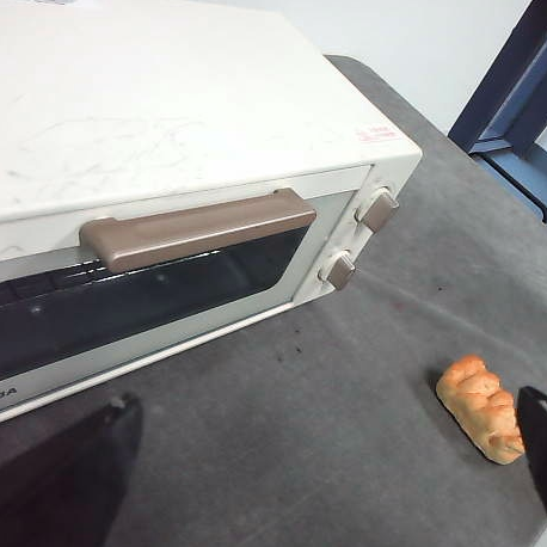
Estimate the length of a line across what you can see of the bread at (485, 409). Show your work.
Real size ≈ 5.8 cm
Edges: (462, 429), (508, 391)
Apparent size = √((508 - 462)² + (429 - 391)²) = 60 px
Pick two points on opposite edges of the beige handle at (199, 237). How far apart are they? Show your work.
Real size ≈ 2.5 cm
Edges: (195, 208), (202, 253)
Apparent size = √((202 - 195)² + (253 - 208)²) = 46 px
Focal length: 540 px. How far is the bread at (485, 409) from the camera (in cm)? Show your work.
Distance from the camera = focal length × real size / apparent size = 540 × 5.8 / 60 = 52.2 cm
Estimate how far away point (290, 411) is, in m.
0.459
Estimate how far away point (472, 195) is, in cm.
91.1
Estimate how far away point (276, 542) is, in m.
0.380
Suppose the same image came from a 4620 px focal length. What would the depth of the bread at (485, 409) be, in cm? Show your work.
Distance from the camera = focal length × real size / apparent size = 4620 × 5.8 / 60 = 446.6 cm
